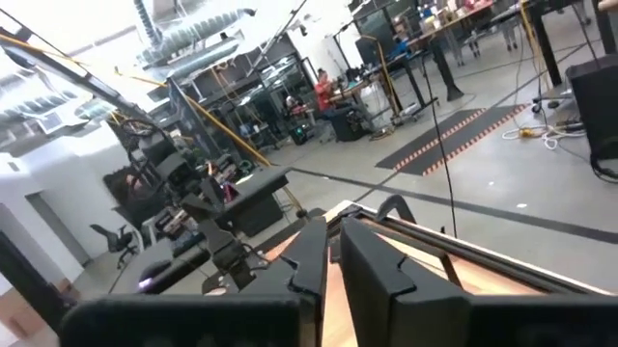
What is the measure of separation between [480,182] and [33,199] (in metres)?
6.869

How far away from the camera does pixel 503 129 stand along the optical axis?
3.115 m

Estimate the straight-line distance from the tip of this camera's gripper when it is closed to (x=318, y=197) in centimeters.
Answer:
388.0

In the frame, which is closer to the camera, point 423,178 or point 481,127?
point 423,178

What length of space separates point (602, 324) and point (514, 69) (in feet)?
19.749

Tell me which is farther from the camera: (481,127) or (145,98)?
(145,98)

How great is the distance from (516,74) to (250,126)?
4.659 m

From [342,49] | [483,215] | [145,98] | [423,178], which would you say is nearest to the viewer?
[483,215]

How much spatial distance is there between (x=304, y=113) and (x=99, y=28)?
12.143 feet

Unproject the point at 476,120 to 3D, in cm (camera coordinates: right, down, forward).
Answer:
(204.2, -67.9, 371.7)

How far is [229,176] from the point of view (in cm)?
62.4

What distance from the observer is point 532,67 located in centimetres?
446.1

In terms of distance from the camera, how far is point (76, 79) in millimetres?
3021

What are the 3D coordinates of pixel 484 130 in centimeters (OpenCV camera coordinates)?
(190.6, -49.3, 331.8)

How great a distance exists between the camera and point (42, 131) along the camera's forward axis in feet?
16.791

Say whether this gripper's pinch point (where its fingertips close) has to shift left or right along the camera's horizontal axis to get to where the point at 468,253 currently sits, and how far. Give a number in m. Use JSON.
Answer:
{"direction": "right", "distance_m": 0.280}

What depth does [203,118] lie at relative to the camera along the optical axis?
1.458 metres

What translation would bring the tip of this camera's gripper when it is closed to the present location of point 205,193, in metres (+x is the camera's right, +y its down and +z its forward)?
(-0.189, 0.011, 0.448)

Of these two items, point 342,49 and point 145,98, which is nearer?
point 145,98

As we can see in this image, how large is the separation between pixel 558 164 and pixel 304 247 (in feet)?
9.033

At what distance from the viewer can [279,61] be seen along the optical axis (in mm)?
6165

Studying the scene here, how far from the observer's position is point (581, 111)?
1.847 metres

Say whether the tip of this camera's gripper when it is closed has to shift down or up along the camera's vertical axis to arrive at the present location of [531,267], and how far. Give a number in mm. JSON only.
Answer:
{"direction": "down", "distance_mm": 117}

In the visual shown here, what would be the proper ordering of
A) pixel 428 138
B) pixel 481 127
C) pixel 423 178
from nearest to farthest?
pixel 423 178
pixel 481 127
pixel 428 138

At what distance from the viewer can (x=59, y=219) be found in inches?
224.38

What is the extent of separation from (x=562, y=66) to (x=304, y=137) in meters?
4.402

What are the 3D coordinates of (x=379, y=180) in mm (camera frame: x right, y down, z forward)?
(822, 45, 3512)
